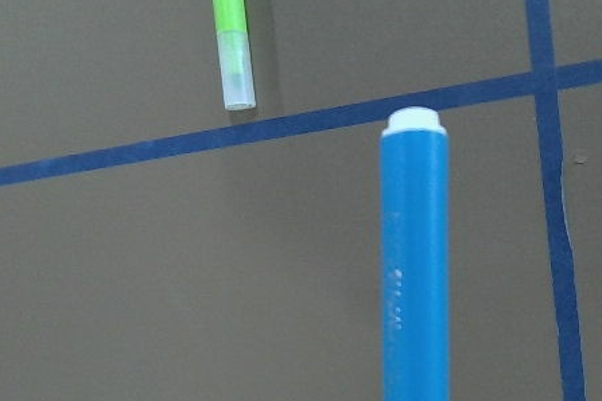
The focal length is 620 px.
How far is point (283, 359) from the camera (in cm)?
32.1
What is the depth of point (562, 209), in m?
0.28
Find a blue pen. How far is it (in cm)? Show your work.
Pixel: (414, 141)
Edges: (383, 353), (447, 353)
Size in pixels = 447 - 383 = 64 px
True size ≈ 1.3 cm
Depth = focal length * true size / size in pixels = 620 * 1.3 / 64 = 12.6 cm
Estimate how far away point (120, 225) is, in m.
0.34
